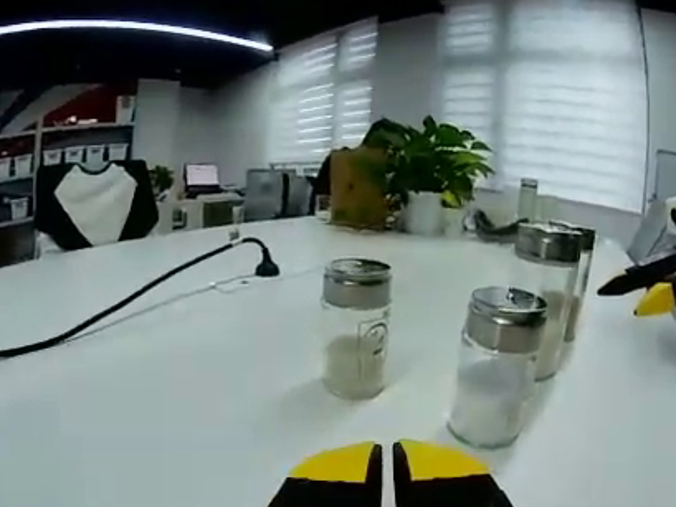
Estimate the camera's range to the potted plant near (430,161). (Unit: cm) 95.8 centimetres
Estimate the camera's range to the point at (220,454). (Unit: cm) 16.2 centimetres
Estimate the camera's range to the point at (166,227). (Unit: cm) 251.9 centimetres
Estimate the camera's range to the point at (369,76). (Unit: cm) 304.5 centimetres
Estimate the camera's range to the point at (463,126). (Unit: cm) 247.5 centimetres
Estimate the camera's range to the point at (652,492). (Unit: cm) 9.4 centimetres
